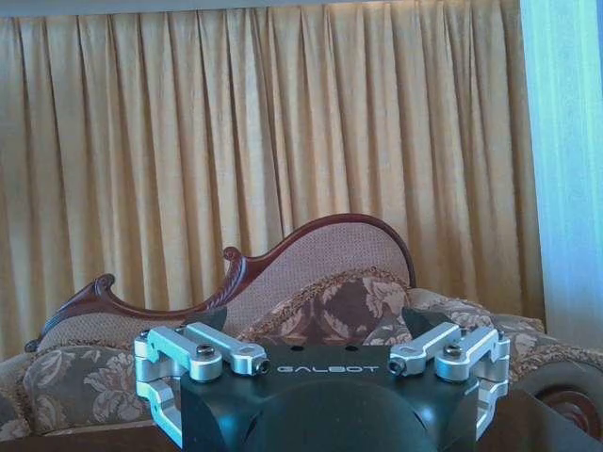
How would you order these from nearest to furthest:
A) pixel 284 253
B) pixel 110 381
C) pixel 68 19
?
pixel 110 381 < pixel 284 253 < pixel 68 19

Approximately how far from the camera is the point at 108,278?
160.8 centimetres

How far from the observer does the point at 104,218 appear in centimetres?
210.4

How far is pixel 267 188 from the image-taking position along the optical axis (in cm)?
210.8

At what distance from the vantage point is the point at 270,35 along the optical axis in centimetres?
216.7

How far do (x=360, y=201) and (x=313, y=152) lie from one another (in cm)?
41.0

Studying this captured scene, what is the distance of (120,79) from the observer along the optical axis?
2.10m

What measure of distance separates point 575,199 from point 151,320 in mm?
1898

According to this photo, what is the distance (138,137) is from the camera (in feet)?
6.90

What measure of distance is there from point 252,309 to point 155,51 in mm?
1602

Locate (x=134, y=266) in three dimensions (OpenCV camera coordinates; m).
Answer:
(-0.938, 0.220, 2.110)

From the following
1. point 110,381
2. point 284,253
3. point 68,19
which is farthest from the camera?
point 68,19

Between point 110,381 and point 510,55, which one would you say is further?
point 510,55

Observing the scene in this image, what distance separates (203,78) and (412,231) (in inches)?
59.82

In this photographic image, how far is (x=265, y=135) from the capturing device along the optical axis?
2.12 metres

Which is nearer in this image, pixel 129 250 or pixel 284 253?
pixel 284 253

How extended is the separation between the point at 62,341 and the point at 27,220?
103.1 cm

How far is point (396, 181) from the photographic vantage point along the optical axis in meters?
2.19

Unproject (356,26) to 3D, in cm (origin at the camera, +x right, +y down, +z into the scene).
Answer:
(35.4, -121.4, 220.3)

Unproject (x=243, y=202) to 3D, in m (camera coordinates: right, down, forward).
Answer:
(-0.309, -0.147, 2.111)

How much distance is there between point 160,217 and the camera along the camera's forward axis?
212.3 cm

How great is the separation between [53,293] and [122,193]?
27.64 inches

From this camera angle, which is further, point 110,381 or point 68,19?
point 68,19
